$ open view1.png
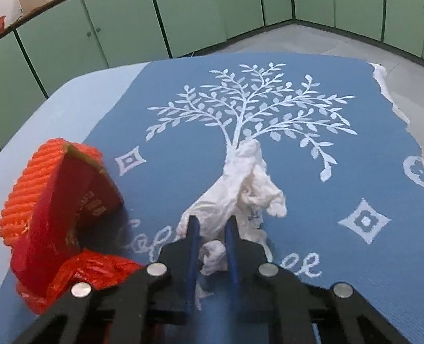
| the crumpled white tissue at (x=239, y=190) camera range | 11.9 centimeters |
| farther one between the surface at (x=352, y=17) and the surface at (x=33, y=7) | the surface at (x=352, y=17) |
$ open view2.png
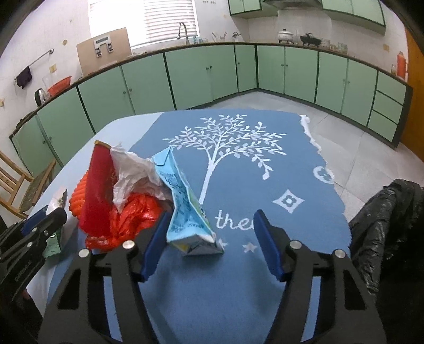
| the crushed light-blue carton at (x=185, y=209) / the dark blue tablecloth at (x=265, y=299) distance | 9.5 centimeters |
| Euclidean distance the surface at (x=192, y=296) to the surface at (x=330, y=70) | 205.7 centimeters |
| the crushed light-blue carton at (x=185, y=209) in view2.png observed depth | 11.3 centimeters |
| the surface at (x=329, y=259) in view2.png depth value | 5.9 centimeters |
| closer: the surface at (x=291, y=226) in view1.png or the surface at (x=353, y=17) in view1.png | the surface at (x=291, y=226) in view1.png |
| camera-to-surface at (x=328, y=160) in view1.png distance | 16.4 centimeters |
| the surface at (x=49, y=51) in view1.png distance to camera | 104.8 centimeters |
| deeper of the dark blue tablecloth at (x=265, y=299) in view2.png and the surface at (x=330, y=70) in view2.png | the surface at (x=330, y=70) in view2.png |
